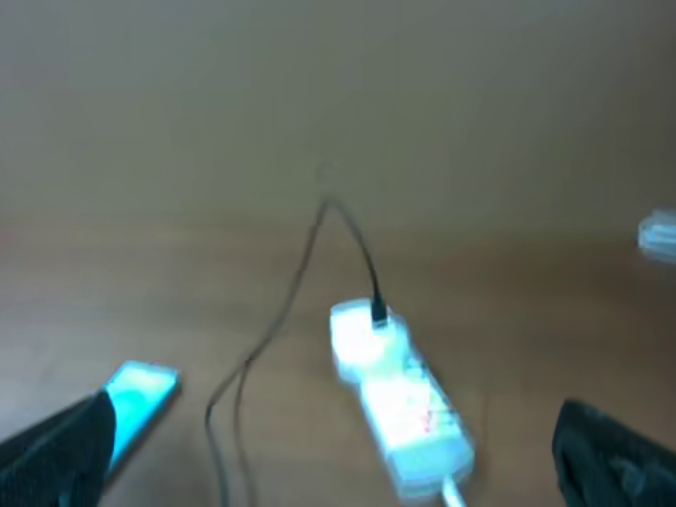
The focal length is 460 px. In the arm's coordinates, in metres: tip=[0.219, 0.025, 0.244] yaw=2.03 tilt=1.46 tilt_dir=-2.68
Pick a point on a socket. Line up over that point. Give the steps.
Socket: pixel (403, 402)
Where the gripper would land: below the picture
Offset right in the picture: about 0.047 m
Offset up in the picture: about 0.204 m
Picture right, in the arm's axes = (cos(yaw), sin(yaw)) = (cos(2.03), sin(2.03)) = (-0.443, 0.896)
Picture up, in the arm's axes = (-sin(yaw), cos(yaw)) = (-0.896, -0.443)
Move = offset right * picture right + offset up * picture up = 0.047 * (-0.443, 0.896) + 0.204 * (-0.896, -0.443) = (-0.204, -0.048) m
Goal = tip + move = (0.219, 0.025) + (-0.204, -0.048) = (0.015, -0.023) m
Distance to move = sqrt((-0.204)^2 + (-0.048)^2) = 0.210 m
Already lined up (within 0.02 m)? 0.210 >= 0.02, so no
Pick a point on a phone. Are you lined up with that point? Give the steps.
Phone: pixel (140, 393)
Where the gripper would land: below the picture
Offset right in the picture: about -0.196 m
Offset up in the picture: about 0.234 m
Picture right, in the arm's axes = (cos(yaw), sin(yaw)) = (cos(2.03), sin(2.03)) = (-0.443, 0.896)
Picture up, in the arm's axes = (-sin(yaw), cos(yaw)) = (-0.896, -0.443)
Move = offset right * picture right + offset up * picture up = -0.196 * (-0.443, 0.896) + 0.234 * (-0.896, -0.443) = (-0.123, -0.279) m
Goal = tip + move = (0.219, 0.025) + (-0.123, -0.279) = (0.096, -0.254) m
Distance to move = sqrt((-0.123)^2 + (-0.279)^2) = 0.305 m
Lined up (within 0.02 m)? 0.305 >= 0.02, so no
